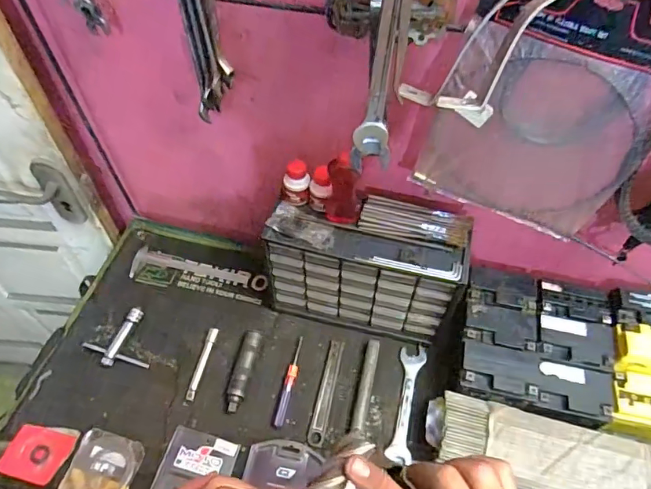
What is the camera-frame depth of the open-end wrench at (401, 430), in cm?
73.1
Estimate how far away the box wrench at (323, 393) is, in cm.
73.9
